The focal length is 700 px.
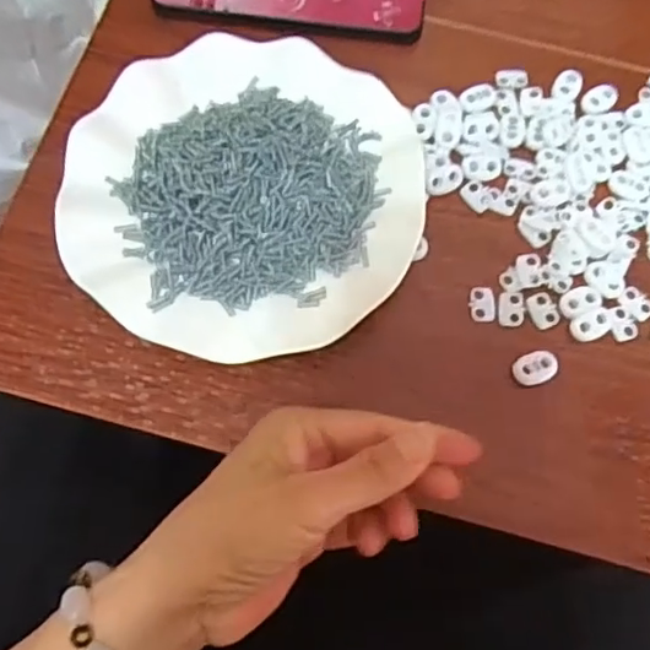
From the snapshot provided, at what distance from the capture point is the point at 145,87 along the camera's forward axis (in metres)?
0.383

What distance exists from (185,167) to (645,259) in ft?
0.836

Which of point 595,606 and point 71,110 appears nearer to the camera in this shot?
point 71,110

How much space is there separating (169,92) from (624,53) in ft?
0.900

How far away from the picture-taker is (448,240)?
0.382 meters

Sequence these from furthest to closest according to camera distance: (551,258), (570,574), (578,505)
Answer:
(570,574)
(551,258)
(578,505)

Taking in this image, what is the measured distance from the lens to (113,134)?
0.380 meters

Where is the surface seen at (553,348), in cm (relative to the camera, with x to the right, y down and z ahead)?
(11.9, 1.2, 36.2)

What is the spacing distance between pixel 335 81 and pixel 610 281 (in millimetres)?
187

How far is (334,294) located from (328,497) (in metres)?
0.120

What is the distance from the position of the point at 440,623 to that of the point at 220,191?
0.269 meters

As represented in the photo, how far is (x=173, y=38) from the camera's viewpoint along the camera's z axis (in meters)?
0.419

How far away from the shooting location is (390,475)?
27.4 centimetres

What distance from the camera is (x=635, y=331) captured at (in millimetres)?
367

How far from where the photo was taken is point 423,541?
0.397 m

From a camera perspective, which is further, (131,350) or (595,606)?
(595,606)

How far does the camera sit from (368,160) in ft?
1.245

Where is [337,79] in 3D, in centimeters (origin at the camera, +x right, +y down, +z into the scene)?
(0.7, -13.8, 39.1)

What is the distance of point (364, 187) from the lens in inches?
14.73

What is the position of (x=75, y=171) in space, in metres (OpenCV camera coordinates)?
(-0.132, -0.082, 0.369)

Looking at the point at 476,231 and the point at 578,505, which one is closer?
the point at 578,505

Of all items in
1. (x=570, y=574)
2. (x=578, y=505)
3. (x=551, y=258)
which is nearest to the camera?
(x=578, y=505)

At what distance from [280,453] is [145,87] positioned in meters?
0.225
